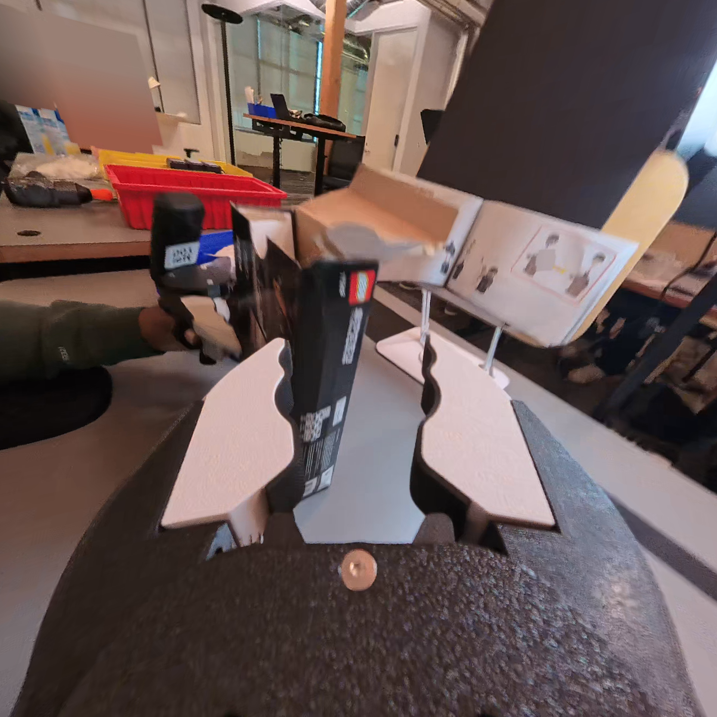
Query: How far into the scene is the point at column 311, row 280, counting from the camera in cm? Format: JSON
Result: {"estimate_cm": 16.8}
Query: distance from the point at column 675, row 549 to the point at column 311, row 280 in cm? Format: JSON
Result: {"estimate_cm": 50.8}
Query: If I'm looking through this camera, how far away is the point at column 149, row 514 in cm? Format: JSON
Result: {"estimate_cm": 6.1}
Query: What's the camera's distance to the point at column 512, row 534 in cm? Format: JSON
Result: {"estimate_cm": 5.8}
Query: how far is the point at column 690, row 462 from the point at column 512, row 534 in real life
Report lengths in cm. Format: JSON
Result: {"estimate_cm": 215.1}
